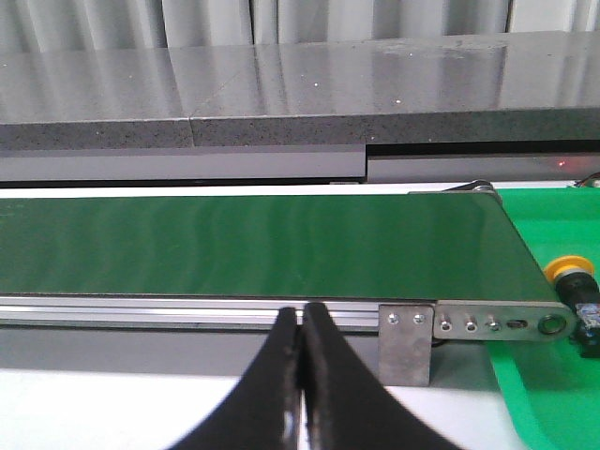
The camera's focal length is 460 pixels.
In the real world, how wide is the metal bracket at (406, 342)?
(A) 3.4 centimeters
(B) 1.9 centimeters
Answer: A
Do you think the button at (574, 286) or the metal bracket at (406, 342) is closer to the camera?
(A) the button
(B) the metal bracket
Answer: B
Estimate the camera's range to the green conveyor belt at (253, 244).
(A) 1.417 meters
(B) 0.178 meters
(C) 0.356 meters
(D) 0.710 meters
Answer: C
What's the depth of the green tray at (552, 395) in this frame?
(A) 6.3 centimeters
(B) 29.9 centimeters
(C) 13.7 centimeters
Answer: B
